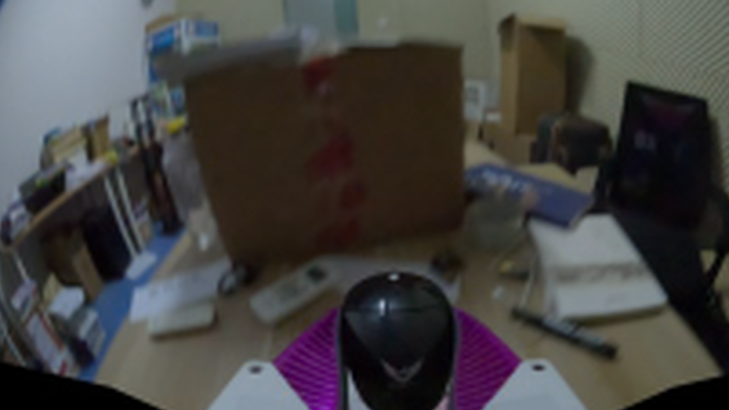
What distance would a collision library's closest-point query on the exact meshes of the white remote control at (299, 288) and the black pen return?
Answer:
around 23.8 centimetres
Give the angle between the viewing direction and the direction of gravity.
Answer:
around 64 degrees
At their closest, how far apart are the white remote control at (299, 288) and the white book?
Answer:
around 28.3 centimetres
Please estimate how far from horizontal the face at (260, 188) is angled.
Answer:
around 90 degrees
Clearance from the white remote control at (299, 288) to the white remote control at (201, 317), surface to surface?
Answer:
around 5.5 centimetres
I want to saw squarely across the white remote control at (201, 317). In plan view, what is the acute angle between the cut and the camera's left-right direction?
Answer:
around 74 degrees
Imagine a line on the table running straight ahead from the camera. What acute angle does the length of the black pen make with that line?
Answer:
around 35 degrees
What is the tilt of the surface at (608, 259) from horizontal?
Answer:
around 2 degrees
